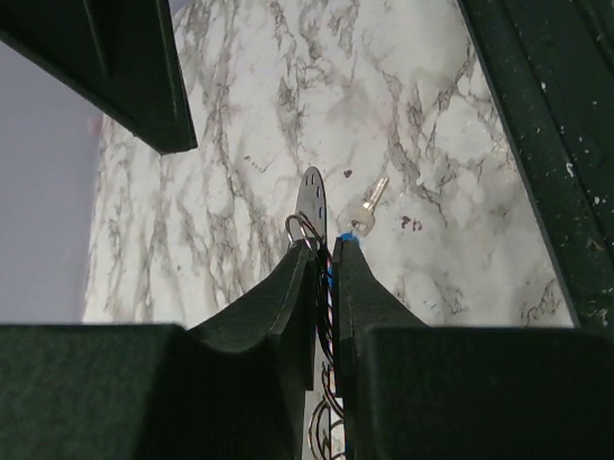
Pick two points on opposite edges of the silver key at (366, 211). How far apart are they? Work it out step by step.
True size: about 4.4 cm
Opposite edges: (359, 233), (376, 183)
Size in pixels = sqrt((376 - 359)^2 + (233 - 183)^2) = 53 px
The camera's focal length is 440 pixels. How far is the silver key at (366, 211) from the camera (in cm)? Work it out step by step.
Distance = focal length * true size / size in pixels = 440 * 4.4 / 53 = 36.5 cm
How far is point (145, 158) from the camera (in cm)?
68.4
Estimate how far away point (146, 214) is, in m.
0.635
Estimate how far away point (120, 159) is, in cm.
74.9
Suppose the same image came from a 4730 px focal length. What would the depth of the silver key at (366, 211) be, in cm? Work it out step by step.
Distance = focal length * true size / size in pixels = 4730 * 4.4 / 53 = 392.7 cm
